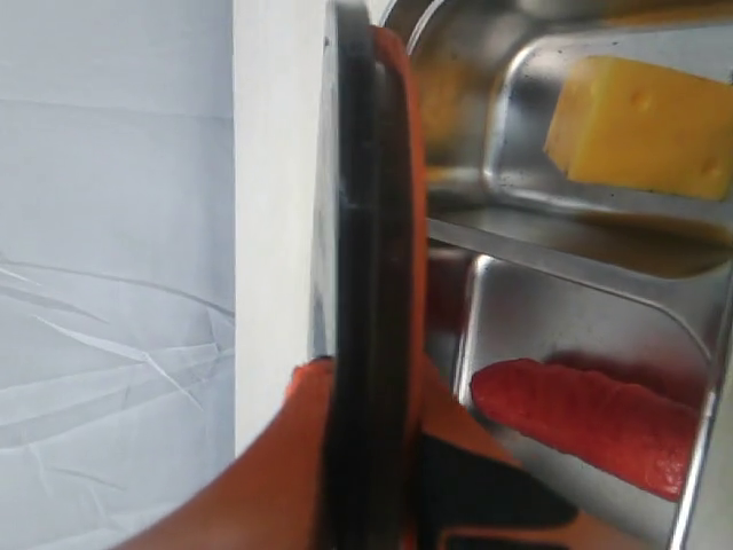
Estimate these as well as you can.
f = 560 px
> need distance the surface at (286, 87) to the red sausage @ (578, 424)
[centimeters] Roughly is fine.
32 cm
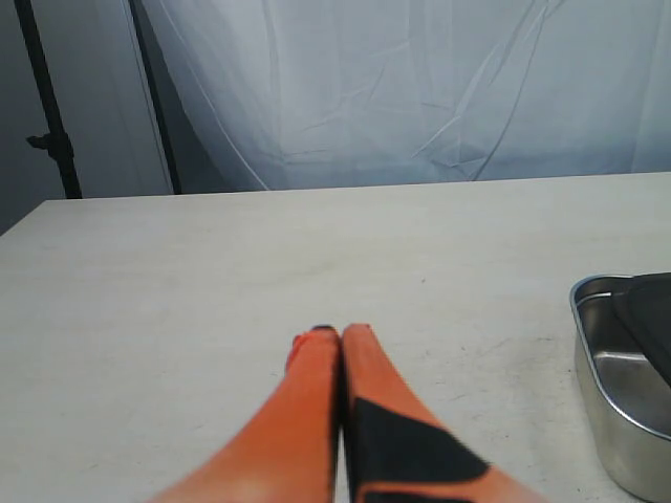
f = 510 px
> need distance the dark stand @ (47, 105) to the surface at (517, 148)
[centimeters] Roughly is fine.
62 cm
